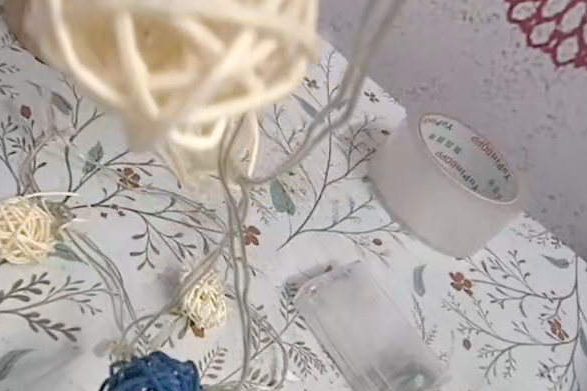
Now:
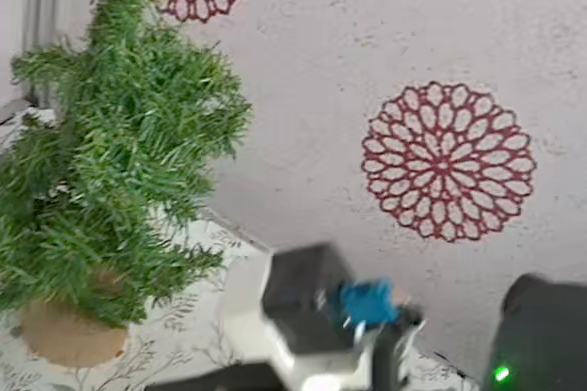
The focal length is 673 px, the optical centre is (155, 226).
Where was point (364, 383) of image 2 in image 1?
moved
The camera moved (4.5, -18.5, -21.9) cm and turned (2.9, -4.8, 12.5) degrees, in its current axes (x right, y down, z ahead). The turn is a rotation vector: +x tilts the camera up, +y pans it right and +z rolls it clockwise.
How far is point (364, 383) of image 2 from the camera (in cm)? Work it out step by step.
Same point in image 1: it moved, so can't triangulate
Depth by eye: about 25.1 cm
